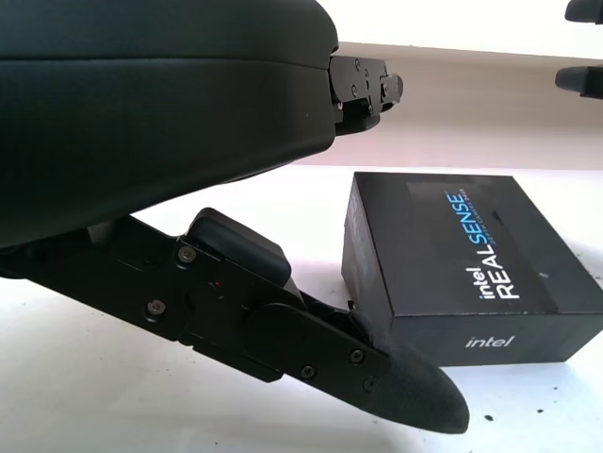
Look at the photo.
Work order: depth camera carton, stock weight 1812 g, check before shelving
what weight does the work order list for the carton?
The work order lists 1812 g.
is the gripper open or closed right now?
Looks open.
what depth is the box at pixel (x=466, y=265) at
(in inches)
Approx. 6.3 inches.
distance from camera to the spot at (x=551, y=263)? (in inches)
Approx. 6.5 inches.
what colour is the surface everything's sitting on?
The surface is white.
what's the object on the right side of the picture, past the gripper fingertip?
It's an Intel RealSense box.
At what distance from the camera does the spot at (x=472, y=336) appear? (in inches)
Approx. 6.0 inches.
